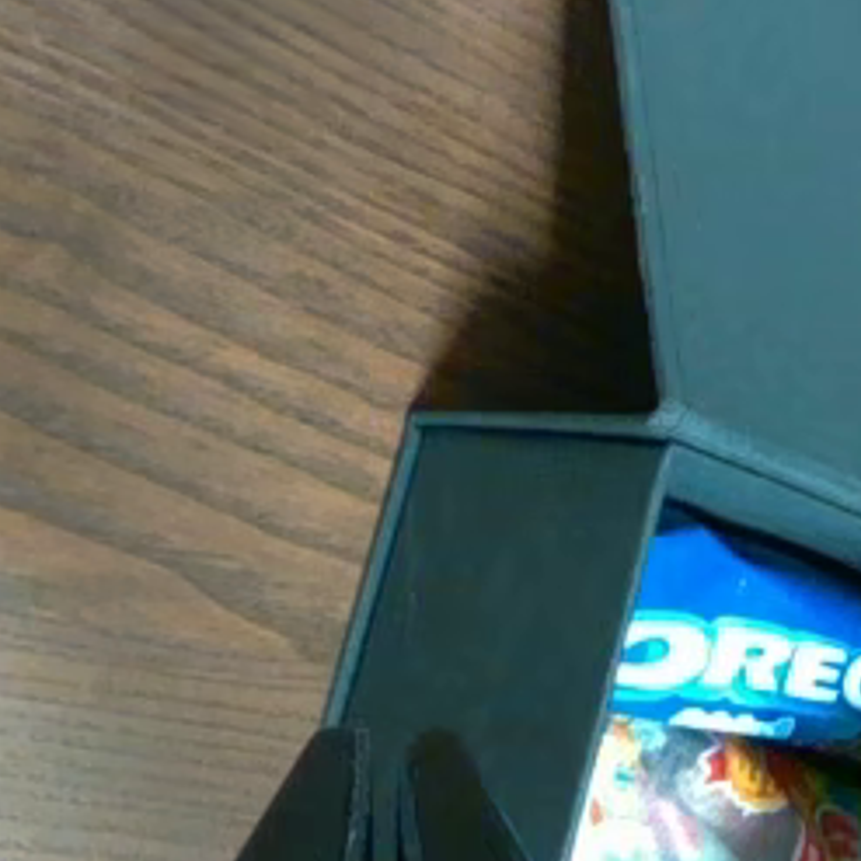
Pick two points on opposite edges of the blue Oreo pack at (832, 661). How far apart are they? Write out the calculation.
True span ≈ 4.0 cm
Endpoints: (813, 747), (851, 580)
Span in the image = sqrt((851 - 813)^2 + (747 - 580)^2) = 171 px
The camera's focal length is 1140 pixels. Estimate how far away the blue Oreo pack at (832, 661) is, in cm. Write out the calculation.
Depth = focal length * true span / span in the image = 1140 * 4.0 / 171 = 26.7 cm
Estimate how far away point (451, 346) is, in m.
0.264
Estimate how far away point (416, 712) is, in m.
0.224
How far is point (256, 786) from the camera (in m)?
0.241
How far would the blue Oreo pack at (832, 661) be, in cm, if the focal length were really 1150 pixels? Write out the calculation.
Depth = focal length * true span / span in the image = 1150 * 4.0 / 171 = 26.9 cm
